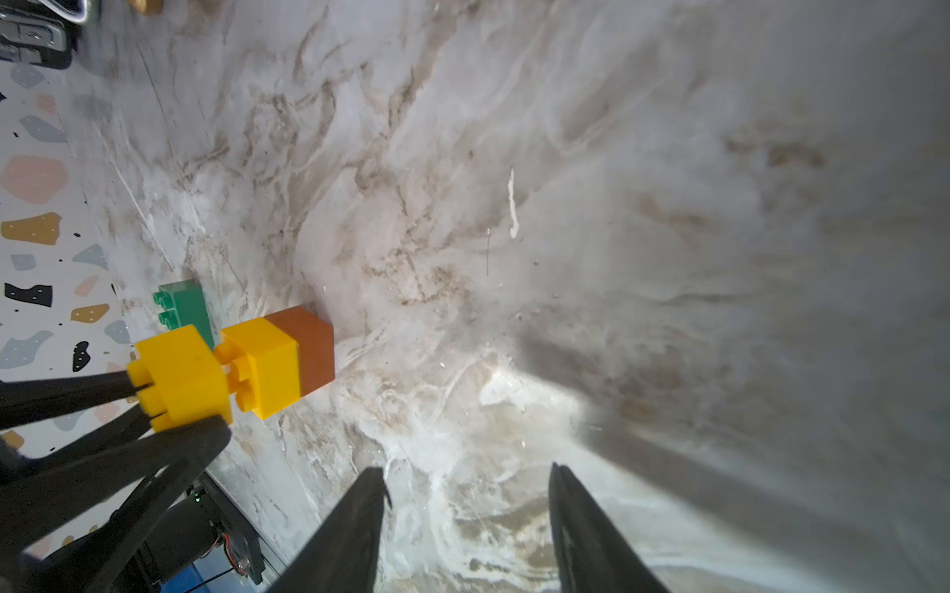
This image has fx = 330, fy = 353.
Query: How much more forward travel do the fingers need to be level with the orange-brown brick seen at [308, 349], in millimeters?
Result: 70 millimeters
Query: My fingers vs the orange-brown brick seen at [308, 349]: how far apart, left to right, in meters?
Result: Left by 0.079 meters
